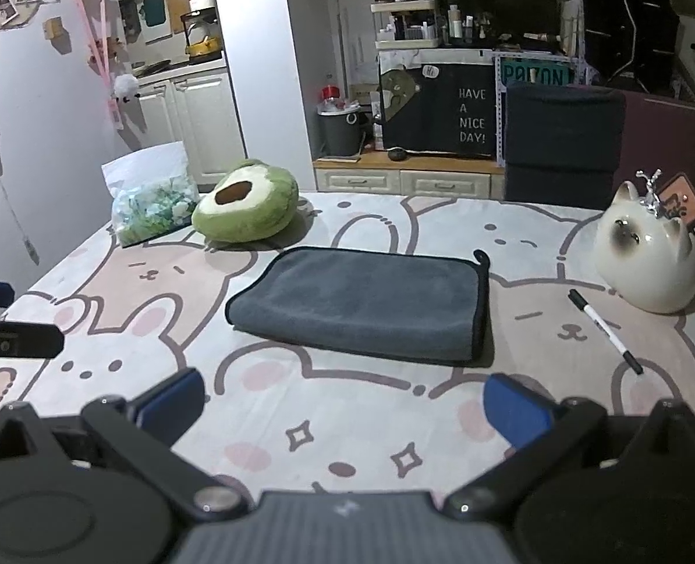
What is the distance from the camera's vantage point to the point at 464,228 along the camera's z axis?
66.7 centimetres

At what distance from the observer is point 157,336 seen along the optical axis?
1.755 ft

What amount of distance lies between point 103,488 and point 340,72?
2785 mm

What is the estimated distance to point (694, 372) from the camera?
1.197 ft

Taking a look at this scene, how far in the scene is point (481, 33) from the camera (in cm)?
182.6

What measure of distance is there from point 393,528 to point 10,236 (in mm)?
1220

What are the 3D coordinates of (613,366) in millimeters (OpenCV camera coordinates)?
(289, 92, 402)

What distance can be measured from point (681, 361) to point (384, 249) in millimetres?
443

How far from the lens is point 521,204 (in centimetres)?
71.3

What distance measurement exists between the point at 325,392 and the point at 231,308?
0.547ft

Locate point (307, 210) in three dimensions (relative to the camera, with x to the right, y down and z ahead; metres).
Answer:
(-0.072, -0.130, 0.776)

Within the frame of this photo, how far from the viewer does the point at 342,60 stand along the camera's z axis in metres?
2.451

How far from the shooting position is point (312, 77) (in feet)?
7.517

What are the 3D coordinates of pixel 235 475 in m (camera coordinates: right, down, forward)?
(-0.102, 0.177, 0.359)

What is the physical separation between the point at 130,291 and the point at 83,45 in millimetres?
901

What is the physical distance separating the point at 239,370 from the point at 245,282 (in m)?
0.175

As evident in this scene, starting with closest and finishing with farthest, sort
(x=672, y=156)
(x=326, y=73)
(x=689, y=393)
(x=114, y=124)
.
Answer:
(x=689, y=393) < (x=114, y=124) < (x=672, y=156) < (x=326, y=73)

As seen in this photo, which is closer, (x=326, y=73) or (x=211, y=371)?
(x=211, y=371)

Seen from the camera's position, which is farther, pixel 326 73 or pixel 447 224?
pixel 326 73

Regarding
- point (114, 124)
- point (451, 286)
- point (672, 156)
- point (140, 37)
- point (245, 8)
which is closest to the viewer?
point (451, 286)

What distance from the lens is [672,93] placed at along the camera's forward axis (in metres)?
1.508

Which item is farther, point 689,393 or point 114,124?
point 114,124

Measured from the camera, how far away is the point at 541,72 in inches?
70.00
